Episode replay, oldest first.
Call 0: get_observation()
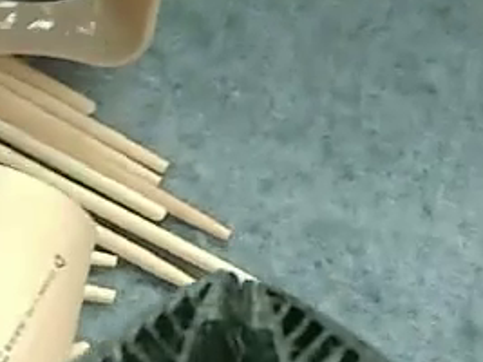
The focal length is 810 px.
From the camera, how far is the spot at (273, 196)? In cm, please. Approx. 29.5 cm.
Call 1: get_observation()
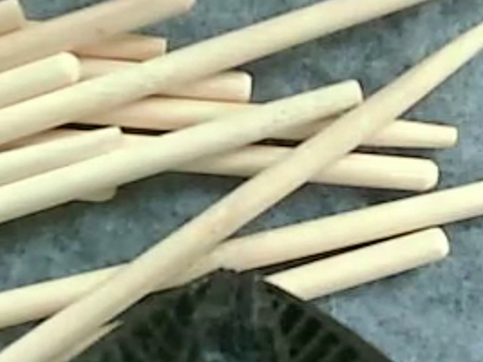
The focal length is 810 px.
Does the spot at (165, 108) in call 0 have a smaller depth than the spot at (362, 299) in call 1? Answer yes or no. No.
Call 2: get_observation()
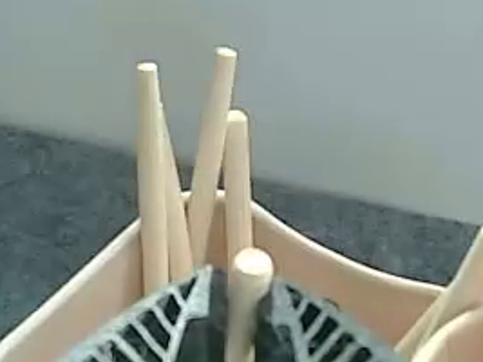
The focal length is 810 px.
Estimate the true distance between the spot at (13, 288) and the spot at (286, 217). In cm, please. Approx. 13.1 cm.
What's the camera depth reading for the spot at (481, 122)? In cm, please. Approx. 37.1 cm.
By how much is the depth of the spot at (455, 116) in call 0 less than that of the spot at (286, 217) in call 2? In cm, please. 7.5 cm.
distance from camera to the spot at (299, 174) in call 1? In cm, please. Approx. 13.5 cm.
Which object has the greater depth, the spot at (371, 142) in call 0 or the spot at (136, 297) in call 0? The spot at (371, 142) in call 0.
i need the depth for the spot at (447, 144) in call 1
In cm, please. Approx. 14.4 cm.
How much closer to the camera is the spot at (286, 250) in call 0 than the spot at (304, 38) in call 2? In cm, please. 8.4 cm.
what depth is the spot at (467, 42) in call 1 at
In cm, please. Approx. 14.4 cm.
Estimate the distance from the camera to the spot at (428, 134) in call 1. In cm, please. Approx. 14.2 cm.
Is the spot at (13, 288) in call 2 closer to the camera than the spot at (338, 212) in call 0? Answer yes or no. No.
